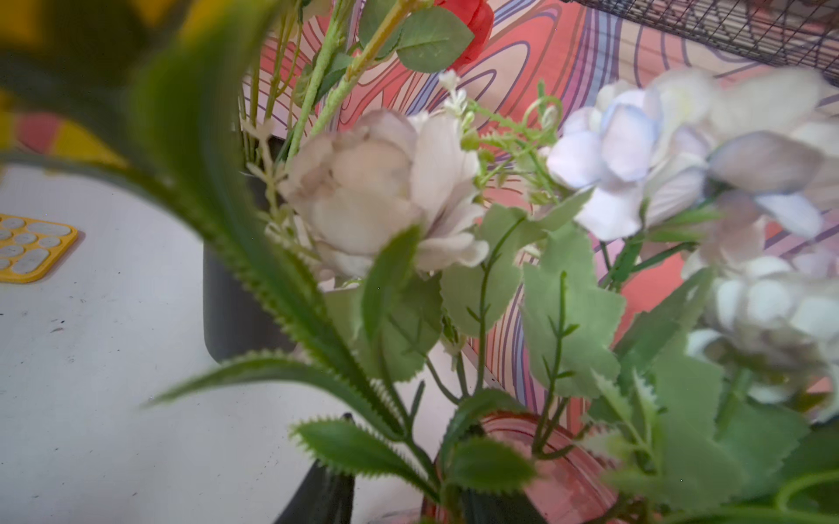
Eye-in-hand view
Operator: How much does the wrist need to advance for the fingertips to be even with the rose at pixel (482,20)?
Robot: 24.2 cm from the fingertips.
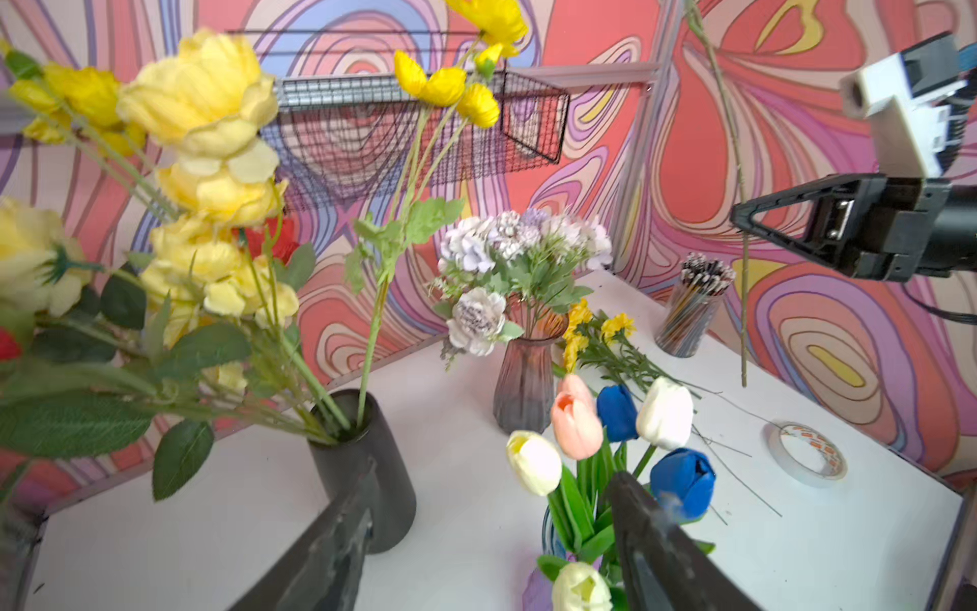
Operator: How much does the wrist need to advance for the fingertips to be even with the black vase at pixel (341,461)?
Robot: 16.3 cm from the fingertips.
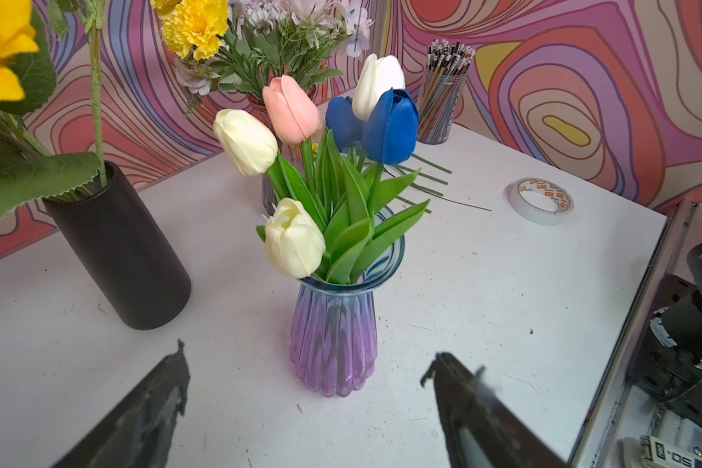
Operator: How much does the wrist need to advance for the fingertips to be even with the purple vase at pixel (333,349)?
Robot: 13.9 cm from the fingertips.
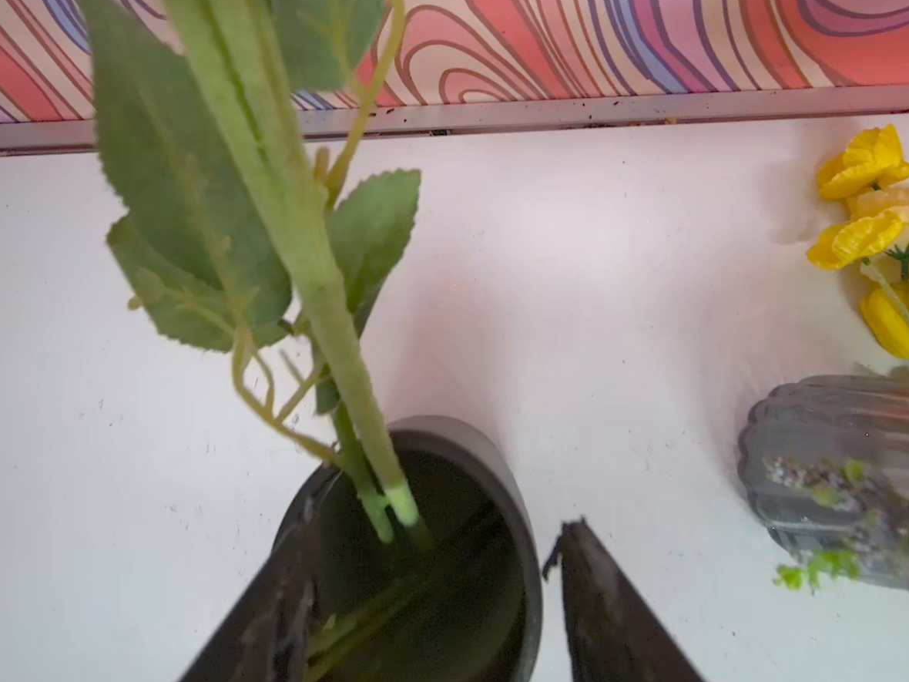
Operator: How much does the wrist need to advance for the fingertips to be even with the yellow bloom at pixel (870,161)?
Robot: 27.7 cm from the fingertips.
